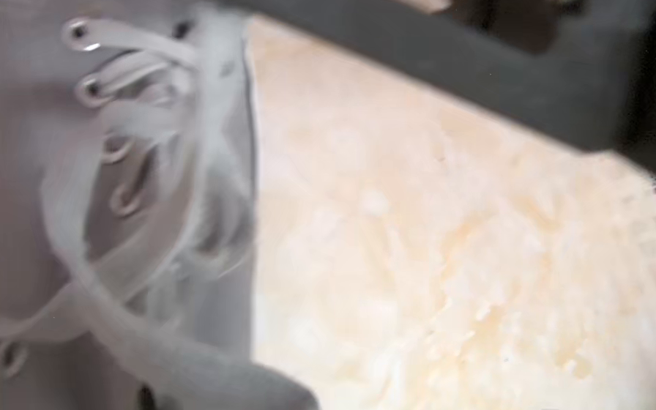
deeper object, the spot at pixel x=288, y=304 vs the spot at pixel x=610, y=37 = The spot at pixel x=288, y=304
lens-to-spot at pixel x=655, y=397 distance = 392 millimeters
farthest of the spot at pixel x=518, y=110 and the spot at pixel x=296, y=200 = The spot at pixel x=296, y=200
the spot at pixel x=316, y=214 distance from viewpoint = 232 millimeters
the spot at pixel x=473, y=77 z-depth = 69 millimeters
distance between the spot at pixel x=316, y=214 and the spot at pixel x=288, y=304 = 41 millimeters
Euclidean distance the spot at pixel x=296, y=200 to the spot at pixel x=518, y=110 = 162 millimeters
